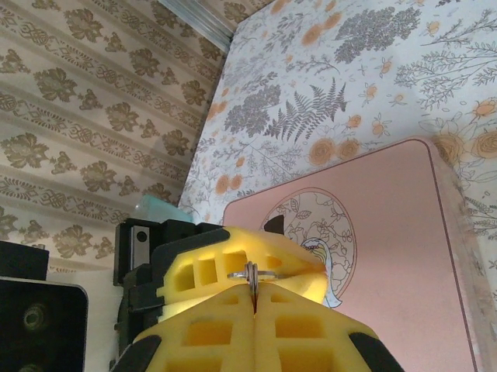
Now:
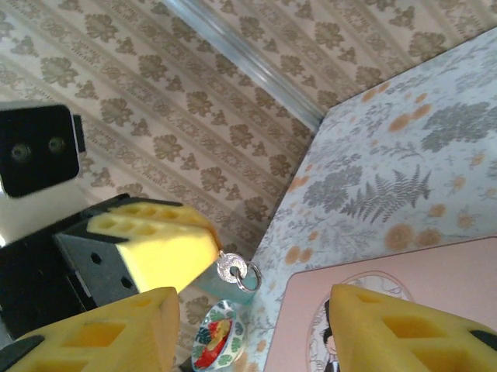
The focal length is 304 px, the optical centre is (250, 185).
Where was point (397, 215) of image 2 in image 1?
[318, 131]
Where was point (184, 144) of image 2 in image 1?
[77, 79]
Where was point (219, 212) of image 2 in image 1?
[137, 153]
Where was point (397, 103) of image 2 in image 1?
[307, 13]
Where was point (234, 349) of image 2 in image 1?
hidden
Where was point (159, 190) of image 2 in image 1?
[60, 138]
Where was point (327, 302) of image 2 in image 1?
[265, 226]
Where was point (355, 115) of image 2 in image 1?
[266, 29]
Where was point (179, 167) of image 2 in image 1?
[78, 107]
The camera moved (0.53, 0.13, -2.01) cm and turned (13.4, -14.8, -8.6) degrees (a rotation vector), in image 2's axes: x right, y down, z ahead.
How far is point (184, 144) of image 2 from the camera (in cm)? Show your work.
Same point in image 1: (77, 79)
Lens distortion: small
Without the rotation = (77, 79) rotated by (-13.4, 14.8, 8.6) degrees = (185, 145)
Shift in x = 185 - 184 = 1 px, too small to triangulate
Depth ≈ 73.5 cm
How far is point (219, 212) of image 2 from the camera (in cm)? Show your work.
Same point in image 1: (137, 153)
Lens distortion: small
Without the rotation = (137, 153) rotated by (-13.4, 14.8, 8.6) degrees = (221, 214)
Shift in x = 221 - 219 = 2 px, too small to triangulate
Depth ≈ 75.5 cm
